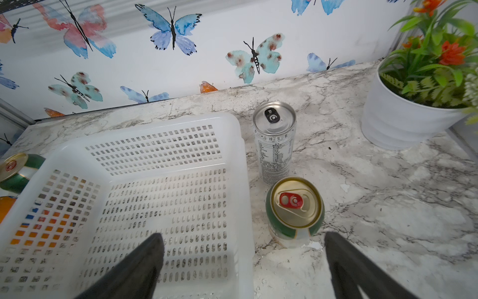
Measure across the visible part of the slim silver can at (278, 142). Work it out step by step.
Real size: about 4.9 cm
Edges: (255, 144), (294, 141)
Size in pixels = sqrt((294 - 255)^2 + (144 - 141)^2) = 39 px
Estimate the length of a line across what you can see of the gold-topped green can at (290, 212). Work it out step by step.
Real size: about 5.9 cm
Edges: (267, 216), (323, 207)
Size in pixels = sqrt((323 - 267)^2 + (216 - 207)^2) = 57 px
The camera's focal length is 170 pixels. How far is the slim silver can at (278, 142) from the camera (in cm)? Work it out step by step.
Depth = focal length * real size / size in pixels = 170 * 4.9 / 39 = 21.4 cm
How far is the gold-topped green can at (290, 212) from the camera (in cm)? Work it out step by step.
Depth = focal length * real size / size in pixels = 170 * 5.9 / 57 = 17.6 cm
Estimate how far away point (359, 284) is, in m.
0.07
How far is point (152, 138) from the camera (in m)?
0.31
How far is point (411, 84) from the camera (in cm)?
21.8
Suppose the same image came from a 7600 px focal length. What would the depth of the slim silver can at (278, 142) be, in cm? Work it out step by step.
Depth = focal length * real size / size in pixels = 7600 * 4.9 / 39 = 954.9 cm
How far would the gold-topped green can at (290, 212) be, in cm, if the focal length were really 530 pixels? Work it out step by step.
Depth = focal length * real size / size in pixels = 530 * 5.9 / 57 = 54.9 cm
